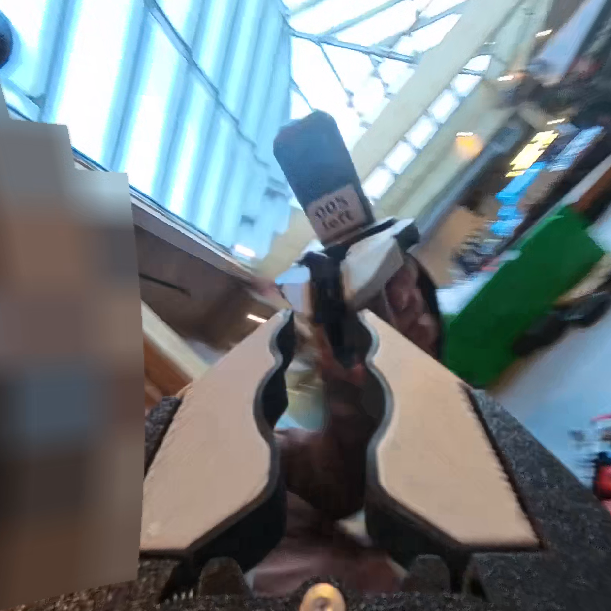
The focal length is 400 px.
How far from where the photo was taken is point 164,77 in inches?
192.35

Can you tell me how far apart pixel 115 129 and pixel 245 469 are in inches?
196.39

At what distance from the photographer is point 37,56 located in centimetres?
349.3

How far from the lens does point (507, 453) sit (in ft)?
0.243

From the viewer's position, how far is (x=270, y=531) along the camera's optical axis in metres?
0.069

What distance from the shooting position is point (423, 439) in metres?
0.078

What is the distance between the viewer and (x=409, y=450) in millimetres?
76

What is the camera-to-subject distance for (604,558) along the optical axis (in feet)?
0.178

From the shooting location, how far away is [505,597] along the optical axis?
50 mm

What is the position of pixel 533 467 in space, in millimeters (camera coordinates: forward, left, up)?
(70, -44, -32)

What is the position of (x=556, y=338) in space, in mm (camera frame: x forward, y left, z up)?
(465, -309, -46)

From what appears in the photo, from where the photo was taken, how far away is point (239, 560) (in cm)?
6.6

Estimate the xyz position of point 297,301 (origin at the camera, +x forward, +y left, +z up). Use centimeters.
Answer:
(18.2, 0.3, -0.1)
